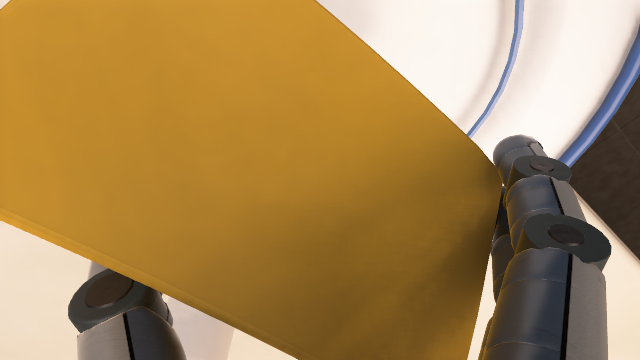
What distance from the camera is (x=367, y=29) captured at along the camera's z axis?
0.255m

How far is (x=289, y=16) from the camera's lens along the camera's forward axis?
86 millimetres

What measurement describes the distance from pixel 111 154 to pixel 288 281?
0.139 ft

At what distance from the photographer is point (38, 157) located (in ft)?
0.193

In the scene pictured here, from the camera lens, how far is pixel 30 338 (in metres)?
0.473

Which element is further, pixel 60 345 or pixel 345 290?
pixel 60 345

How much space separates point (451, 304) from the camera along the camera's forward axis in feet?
0.302

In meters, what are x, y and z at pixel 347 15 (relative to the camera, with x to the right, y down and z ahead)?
(0.020, -0.121, 0.250)

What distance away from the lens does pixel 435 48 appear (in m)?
0.263

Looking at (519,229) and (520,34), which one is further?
(520,34)

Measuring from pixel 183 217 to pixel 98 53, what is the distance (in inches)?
1.41

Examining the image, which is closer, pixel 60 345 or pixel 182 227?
pixel 182 227

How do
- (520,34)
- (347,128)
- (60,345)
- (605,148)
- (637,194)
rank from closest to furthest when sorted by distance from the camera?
(347,128)
(520,34)
(60,345)
(605,148)
(637,194)

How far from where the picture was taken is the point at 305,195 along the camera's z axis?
0.077 meters

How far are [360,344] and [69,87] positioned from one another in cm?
7.9

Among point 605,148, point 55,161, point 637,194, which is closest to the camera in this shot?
point 55,161

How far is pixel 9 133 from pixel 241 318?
0.052 meters

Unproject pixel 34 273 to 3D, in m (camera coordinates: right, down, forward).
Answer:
(-0.338, 0.111, 0.403)

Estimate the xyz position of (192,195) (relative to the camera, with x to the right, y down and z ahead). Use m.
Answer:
(-0.025, 0.003, 0.067)

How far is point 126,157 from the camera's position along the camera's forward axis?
0.064 m

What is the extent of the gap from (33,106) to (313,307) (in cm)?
6.5

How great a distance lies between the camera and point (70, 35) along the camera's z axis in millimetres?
65

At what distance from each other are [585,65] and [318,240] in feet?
0.952
